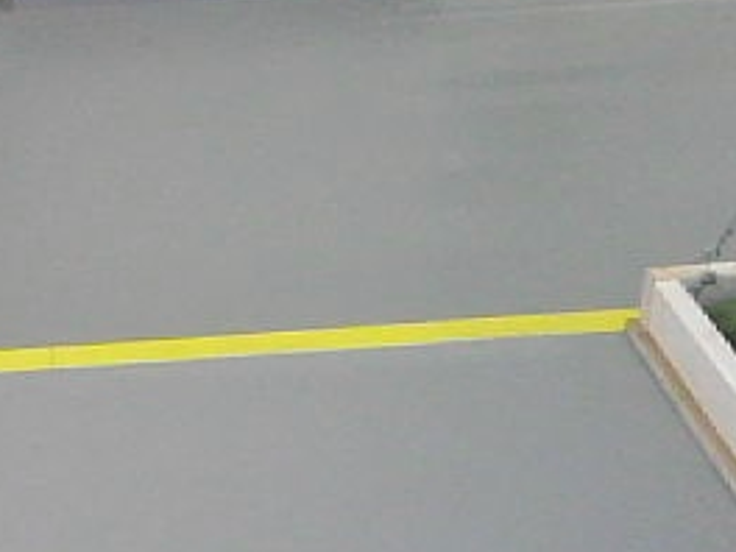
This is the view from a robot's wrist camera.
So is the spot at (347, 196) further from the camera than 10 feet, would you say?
no
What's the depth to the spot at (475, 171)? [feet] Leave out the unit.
7
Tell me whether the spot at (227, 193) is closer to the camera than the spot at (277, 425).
no
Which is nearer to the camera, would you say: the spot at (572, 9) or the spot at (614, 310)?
spot at (614, 310)
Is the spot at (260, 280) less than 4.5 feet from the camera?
no
